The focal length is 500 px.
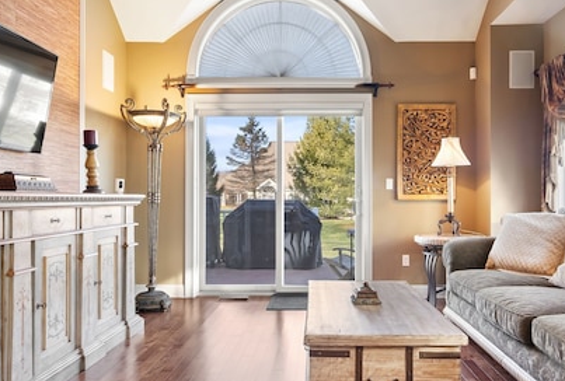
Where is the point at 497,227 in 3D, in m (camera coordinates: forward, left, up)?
(4.47, -1.95, -0.34)

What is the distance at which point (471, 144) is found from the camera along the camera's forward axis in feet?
16.4

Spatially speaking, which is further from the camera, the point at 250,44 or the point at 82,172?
the point at 250,44

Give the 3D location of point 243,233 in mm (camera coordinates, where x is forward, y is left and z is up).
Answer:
(5272, 414, -456)

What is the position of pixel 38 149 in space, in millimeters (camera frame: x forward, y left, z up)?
(3378, 1637, 276)

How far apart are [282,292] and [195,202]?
1.31m

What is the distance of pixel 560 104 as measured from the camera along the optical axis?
3.94 metres

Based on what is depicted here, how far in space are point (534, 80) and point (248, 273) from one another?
3.36m

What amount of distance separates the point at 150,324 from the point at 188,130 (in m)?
1.99

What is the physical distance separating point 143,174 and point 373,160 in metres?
2.35

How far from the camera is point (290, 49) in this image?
5.17 metres

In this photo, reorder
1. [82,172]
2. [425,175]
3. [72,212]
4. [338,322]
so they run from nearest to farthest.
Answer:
[338,322]
[72,212]
[82,172]
[425,175]

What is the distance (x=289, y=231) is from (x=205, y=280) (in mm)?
1028

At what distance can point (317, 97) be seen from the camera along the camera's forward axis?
5.09m

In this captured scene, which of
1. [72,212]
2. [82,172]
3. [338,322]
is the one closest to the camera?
[338,322]

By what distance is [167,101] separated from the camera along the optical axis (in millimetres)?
5041

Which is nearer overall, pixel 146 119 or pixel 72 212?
pixel 72 212

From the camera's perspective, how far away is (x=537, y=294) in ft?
8.73

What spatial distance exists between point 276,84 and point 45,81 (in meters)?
2.34

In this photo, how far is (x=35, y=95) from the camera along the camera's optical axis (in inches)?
127

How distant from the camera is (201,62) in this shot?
516cm

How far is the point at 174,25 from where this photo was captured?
196 inches

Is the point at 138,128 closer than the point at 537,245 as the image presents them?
No
